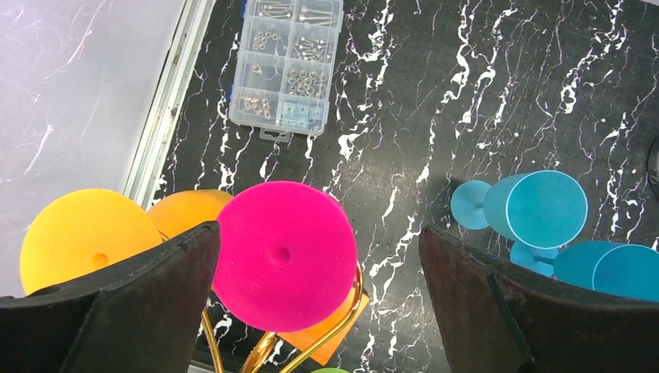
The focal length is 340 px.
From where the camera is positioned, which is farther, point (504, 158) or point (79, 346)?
point (504, 158)

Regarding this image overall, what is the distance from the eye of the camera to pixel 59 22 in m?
0.346

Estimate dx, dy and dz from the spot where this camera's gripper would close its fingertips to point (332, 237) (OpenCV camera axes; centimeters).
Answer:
(0.7, 0.6, 1.8)

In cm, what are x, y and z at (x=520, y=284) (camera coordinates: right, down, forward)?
(4.7, 2.2, 7.9)

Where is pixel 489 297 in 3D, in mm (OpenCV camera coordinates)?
(43, 28, 87)

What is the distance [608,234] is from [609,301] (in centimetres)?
58.6

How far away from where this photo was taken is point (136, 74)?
493mm

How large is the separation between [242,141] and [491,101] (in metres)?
0.383

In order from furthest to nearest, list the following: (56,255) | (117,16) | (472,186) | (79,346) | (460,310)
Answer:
(472,186)
(117,16)
(56,255)
(460,310)
(79,346)

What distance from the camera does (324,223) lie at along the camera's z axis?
0.168 m

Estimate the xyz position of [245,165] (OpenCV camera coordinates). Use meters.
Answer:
(-0.117, -0.037, 0.508)

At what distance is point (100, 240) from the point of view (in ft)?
0.556

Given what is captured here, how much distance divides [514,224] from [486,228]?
3.95 inches

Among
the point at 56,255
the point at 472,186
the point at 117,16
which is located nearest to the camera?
the point at 56,255

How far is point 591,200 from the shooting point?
1.662ft

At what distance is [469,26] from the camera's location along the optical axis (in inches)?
20.10

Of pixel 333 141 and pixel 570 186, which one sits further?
pixel 333 141

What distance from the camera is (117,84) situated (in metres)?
0.460

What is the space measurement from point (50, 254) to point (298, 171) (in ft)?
1.180

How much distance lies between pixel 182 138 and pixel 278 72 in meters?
0.179

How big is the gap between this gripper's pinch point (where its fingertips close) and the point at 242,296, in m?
0.054

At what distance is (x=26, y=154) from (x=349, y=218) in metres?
0.397

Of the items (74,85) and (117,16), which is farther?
(117,16)

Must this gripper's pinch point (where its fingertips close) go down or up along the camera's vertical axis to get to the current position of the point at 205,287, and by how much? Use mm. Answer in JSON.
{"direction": "down", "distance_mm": 21}

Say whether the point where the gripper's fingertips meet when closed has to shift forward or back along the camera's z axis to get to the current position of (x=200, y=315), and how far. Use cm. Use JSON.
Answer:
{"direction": "back", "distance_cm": 2.4}

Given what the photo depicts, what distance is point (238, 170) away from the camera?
508 millimetres

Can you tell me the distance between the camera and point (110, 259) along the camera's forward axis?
17.0cm
